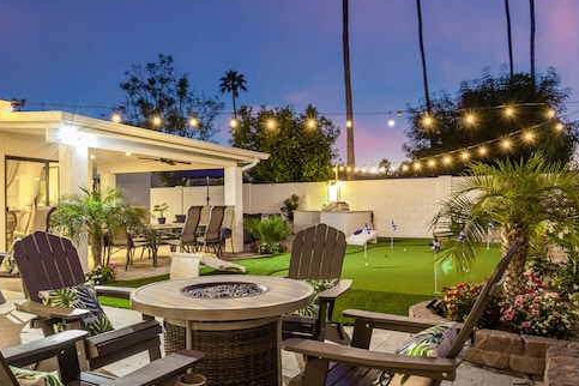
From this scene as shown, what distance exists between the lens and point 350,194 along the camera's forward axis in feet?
49.7

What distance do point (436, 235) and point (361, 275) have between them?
360 centimetres

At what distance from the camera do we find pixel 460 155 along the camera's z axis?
18.0 m

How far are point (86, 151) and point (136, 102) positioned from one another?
18.7 metres

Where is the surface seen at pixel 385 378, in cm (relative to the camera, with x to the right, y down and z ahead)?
(38, 74, 192)

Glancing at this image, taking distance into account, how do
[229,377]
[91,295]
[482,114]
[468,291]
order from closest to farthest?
1. [229,377]
2. [91,295]
3. [468,291]
4. [482,114]

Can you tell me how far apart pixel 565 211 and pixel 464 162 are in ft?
49.3

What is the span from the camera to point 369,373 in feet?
7.57

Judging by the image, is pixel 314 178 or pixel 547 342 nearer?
pixel 547 342

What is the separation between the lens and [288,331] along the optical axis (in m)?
3.05

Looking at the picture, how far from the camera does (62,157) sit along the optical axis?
742 centimetres

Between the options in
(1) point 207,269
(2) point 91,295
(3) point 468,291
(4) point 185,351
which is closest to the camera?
(4) point 185,351

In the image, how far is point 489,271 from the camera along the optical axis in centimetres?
761

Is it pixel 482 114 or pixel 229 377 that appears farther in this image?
pixel 482 114

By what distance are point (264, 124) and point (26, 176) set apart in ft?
35.7

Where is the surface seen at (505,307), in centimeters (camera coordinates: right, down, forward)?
(160, 85, 365)

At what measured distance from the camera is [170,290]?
110 inches

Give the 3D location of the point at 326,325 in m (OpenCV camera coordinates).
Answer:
(0.24, 0.86, 3.10)

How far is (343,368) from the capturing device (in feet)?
7.56

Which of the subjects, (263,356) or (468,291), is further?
(468,291)

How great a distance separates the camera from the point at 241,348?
2434 millimetres

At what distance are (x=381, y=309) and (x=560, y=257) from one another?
395cm

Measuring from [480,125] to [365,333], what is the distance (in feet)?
57.4
